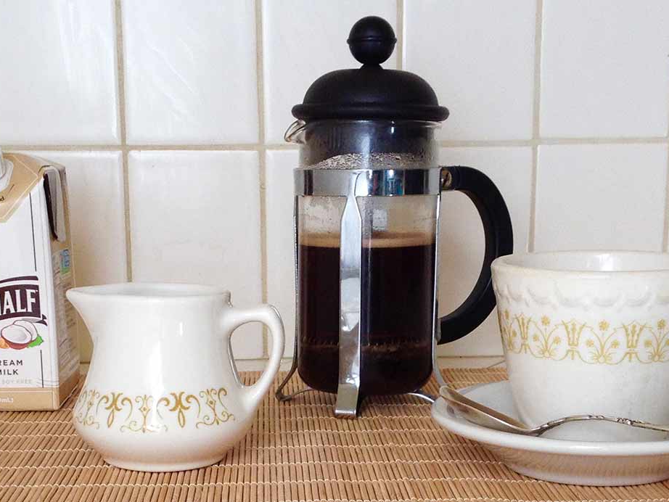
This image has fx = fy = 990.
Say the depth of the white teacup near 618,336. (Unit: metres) About 0.417 metres.
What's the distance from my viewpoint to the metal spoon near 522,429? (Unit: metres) Around 0.439 metres.
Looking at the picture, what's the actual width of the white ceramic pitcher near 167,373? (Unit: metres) Somewhere near 0.085 metres.
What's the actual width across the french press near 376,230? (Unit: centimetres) Approximately 11.3 centimetres.
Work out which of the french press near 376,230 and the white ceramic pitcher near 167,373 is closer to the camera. The white ceramic pitcher, it seems.
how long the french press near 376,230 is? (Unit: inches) around 8.3 inches
